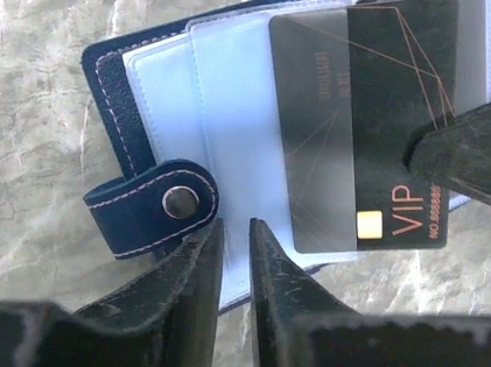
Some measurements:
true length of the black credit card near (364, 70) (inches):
3.3
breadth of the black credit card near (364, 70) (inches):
2.1
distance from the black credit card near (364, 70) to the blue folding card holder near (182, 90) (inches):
2.2
